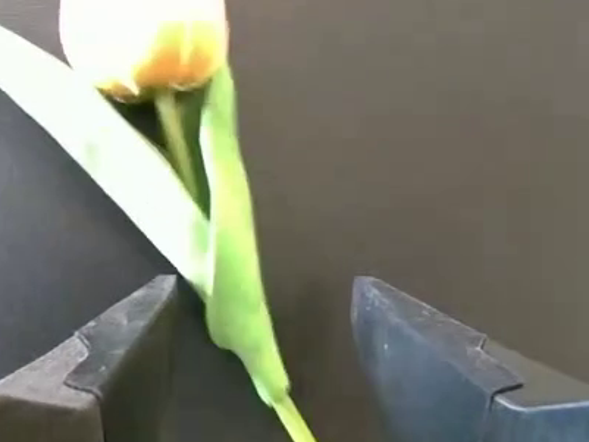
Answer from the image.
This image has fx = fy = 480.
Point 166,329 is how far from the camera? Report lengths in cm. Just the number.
8.7
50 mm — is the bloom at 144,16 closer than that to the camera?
nope
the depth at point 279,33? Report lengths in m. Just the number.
0.131
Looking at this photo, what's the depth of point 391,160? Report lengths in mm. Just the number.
140
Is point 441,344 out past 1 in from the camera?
yep
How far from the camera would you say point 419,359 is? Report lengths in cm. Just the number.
8.0
